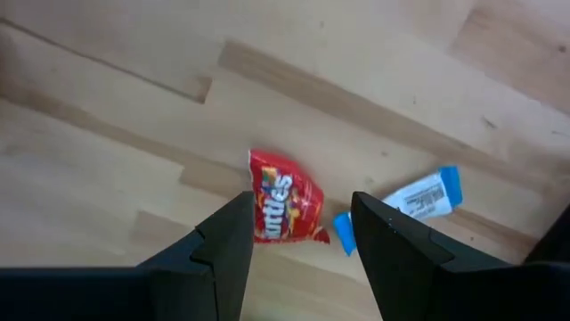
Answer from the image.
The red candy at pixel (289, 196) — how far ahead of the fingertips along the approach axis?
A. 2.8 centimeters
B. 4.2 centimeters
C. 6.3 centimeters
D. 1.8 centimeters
C.
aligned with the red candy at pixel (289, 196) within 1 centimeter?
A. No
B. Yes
A.
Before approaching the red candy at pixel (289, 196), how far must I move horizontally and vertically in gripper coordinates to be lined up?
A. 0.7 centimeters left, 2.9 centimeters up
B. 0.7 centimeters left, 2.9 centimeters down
B.
